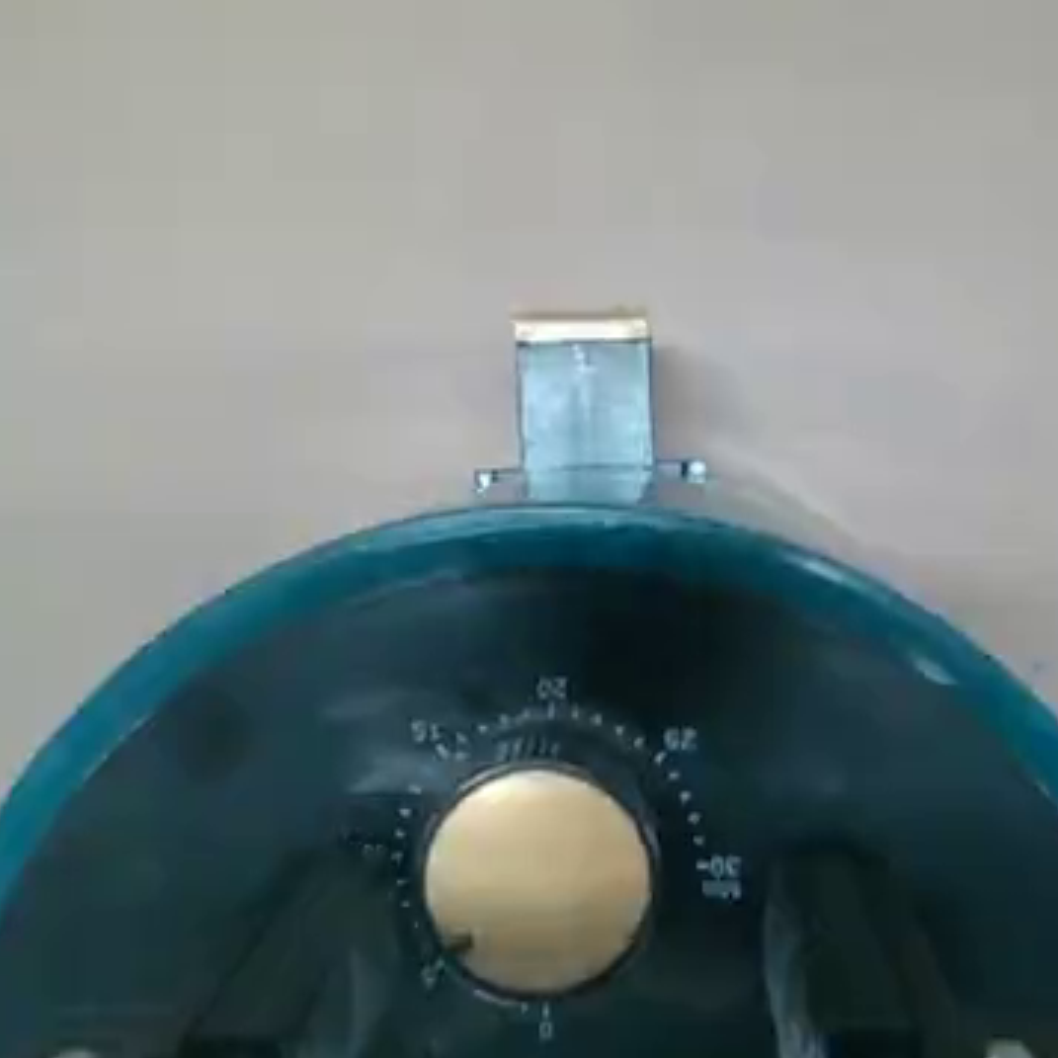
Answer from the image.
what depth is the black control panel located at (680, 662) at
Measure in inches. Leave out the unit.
6.8
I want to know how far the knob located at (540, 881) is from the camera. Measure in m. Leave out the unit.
0.155
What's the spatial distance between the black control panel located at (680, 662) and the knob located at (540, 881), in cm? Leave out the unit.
3.8
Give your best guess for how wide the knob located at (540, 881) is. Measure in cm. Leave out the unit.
3.1
